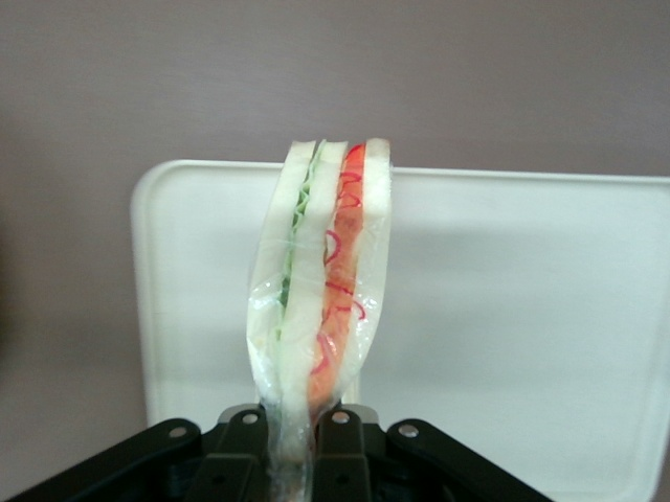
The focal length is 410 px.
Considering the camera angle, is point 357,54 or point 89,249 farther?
point 89,249

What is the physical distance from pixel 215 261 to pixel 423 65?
0.608ft

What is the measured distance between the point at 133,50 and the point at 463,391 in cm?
31.9

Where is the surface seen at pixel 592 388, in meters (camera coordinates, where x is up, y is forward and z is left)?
(-0.099, 0.302, -0.190)

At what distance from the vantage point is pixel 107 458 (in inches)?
3.89

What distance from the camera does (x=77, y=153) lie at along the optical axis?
26.0cm

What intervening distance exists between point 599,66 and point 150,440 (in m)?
0.310

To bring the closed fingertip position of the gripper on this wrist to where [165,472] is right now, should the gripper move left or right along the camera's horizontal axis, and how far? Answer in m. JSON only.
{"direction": "left", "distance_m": 0.031}

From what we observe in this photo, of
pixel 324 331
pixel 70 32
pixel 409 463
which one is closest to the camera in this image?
pixel 409 463

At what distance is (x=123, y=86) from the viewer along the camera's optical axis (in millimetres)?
252

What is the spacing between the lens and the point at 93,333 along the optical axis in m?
0.286

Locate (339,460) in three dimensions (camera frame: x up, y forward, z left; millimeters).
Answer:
(-46, 92, 0)

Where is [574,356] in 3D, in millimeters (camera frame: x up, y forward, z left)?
(-73, 296, -173)

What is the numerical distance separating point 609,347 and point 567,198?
4.63 inches

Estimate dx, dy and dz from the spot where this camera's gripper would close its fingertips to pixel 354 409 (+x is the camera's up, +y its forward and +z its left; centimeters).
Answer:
(0.4, -3.4, -1.7)

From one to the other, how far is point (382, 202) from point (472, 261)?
15.0 cm

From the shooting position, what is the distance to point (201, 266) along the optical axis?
0.276 metres

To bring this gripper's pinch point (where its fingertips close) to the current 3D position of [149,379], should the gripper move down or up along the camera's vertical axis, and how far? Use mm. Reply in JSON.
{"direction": "down", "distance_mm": 37}

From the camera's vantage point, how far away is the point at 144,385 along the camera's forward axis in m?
0.296

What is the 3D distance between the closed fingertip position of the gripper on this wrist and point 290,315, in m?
0.047

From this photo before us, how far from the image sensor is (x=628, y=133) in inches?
10.36

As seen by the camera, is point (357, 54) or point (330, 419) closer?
point (330, 419)

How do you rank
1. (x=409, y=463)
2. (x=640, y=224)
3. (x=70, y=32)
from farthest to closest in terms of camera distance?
(x=640, y=224)
(x=70, y=32)
(x=409, y=463)

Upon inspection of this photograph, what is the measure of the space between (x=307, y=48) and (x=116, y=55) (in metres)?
0.117

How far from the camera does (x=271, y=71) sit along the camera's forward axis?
252 mm

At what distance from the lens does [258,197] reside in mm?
267

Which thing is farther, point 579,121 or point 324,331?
point 579,121
